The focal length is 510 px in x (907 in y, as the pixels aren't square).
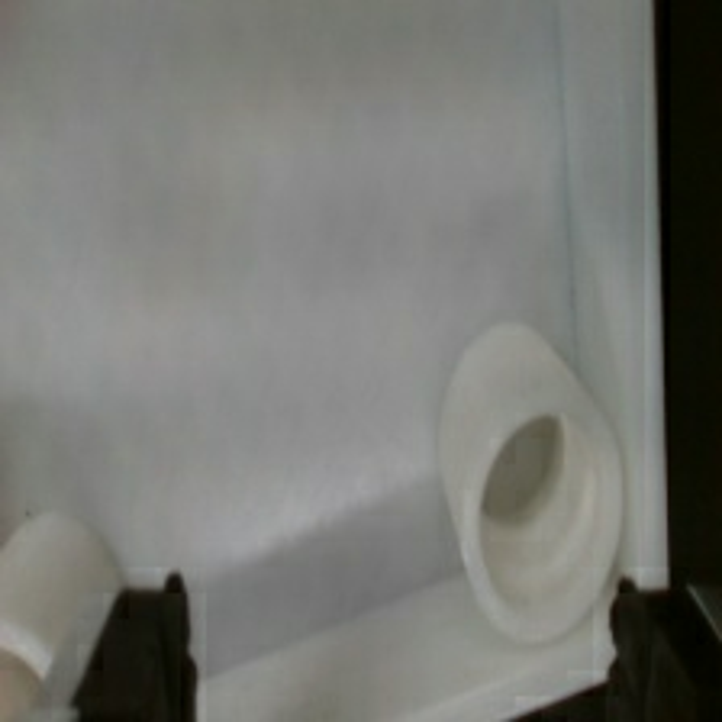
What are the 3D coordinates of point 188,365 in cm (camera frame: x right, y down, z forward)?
(-4.1, 0.1, 11.7)

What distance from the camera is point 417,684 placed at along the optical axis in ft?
0.36

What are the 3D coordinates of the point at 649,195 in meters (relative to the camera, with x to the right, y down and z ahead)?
(0.058, -0.018, 0.104)

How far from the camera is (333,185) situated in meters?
0.11

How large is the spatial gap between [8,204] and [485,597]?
111 millimetres

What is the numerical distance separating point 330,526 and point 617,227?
75 mm

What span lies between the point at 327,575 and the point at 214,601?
0.03 m

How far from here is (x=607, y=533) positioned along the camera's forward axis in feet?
0.34

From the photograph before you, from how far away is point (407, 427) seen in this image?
0.404 feet

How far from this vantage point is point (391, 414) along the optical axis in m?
0.12

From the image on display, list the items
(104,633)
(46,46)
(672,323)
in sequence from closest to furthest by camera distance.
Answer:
1. (104,633)
2. (46,46)
3. (672,323)

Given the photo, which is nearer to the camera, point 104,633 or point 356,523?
point 104,633

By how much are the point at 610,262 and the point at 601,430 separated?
0.02 metres

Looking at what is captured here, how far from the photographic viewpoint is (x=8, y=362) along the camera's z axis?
11.4cm

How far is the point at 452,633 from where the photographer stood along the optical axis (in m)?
0.12

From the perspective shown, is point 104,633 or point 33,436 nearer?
point 104,633

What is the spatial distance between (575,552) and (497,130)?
5.4 cm

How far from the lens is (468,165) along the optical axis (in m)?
0.12

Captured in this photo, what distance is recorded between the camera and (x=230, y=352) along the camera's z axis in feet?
0.38

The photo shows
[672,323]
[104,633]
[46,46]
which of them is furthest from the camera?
[672,323]

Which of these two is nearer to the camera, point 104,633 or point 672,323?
point 104,633

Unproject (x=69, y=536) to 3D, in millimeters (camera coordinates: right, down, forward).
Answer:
(-67, 23, 116)
